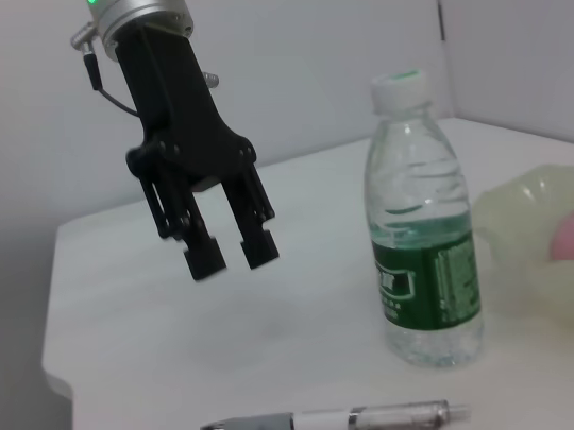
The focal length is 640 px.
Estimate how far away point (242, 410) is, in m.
0.397
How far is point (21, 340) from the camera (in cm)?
92.6
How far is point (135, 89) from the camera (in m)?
0.377
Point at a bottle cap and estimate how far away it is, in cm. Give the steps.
Position in the image: (400, 92)
Edges: (373, 98), (427, 85)
Span in the image = sqrt((427 - 373)**2 + (98 - 85)**2) = 56 px
Physical span ~ 3.0 cm
Depth = focal length * physical span / span in the image = 640 * 3.0 / 56 = 34.3 cm
